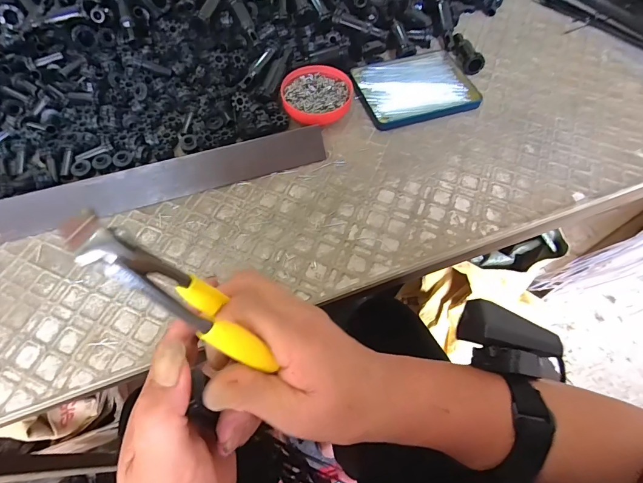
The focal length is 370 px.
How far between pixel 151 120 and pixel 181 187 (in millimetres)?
98

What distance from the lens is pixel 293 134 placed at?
0.369 m

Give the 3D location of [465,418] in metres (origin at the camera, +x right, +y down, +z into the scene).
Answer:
(0.085, 0.105, 0.220)

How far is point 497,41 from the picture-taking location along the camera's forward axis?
50.1 centimetres

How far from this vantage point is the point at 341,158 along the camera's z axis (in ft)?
1.266

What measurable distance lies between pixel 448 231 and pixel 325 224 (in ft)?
0.374

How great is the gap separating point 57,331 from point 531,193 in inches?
17.33

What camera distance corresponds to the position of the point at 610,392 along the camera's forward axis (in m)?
0.889

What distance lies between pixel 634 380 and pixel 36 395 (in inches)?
42.48

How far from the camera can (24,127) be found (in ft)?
1.248

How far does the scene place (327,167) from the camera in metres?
0.378

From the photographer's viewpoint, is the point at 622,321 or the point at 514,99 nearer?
the point at 514,99

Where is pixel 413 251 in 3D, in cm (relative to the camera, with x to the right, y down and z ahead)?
(8.2, 0.9, 33.1)

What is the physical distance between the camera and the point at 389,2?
0.447 m

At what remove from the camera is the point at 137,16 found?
0.415m

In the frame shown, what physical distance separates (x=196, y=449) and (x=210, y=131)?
12.02 inches

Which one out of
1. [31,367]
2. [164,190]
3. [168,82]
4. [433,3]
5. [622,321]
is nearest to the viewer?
[31,367]

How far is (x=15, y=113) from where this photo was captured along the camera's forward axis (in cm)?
40.7

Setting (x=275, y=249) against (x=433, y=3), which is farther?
(x=433, y=3)

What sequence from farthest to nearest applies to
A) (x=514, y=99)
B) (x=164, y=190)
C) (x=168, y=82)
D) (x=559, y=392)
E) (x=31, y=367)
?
(x=514, y=99), (x=168, y=82), (x=164, y=190), (x=31, y=367), (x=559, y=392)

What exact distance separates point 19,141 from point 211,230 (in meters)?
0.223

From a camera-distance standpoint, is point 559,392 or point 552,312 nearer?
point 559,392

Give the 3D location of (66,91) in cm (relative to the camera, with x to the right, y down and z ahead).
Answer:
(-27.8, -16.4, 40.5)
